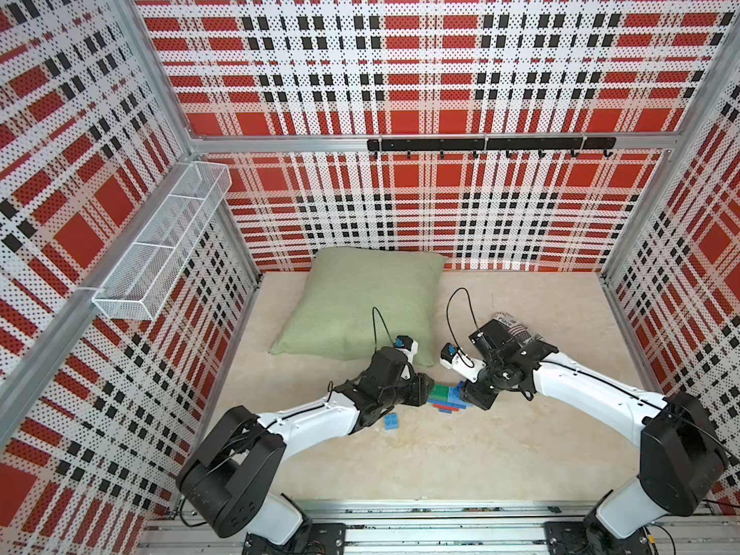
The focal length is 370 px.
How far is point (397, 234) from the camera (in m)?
1.186
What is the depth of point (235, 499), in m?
0.431
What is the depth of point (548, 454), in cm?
87.0
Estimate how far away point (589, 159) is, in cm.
98.1
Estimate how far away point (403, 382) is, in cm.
78.7
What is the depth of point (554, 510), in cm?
81.5
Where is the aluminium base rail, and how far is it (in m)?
(340, 551), 0.736 m
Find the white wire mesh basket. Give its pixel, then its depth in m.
(139, 288), 0.696 m
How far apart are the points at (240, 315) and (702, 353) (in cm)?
127.6
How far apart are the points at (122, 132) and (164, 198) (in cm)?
13.2
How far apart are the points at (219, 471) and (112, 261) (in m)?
0.467
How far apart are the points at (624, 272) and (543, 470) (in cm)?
71.4
